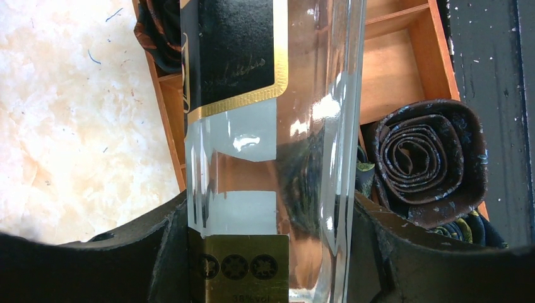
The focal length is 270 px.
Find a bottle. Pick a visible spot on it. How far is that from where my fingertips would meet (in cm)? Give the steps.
Where the fingertips would meet: at (271, 186), depth ≈ 14.9 cm
Bottle: at (272, 50), depth ≈ 8.6 cm
Ahead = object depth - fingertip depth = 8.6 - 14.9 = -6.3 cm
Right of the fingertips ≈ 0.0 cm
Down from the fingertips ≈ -5.1 cm
Distance = √(ahead² + right² + down²) = √((-6.3)² + 0.0² + (-5.1)²) = 8.1 cm
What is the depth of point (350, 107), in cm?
9.0
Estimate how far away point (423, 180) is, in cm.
24.5
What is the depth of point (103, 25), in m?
0.307
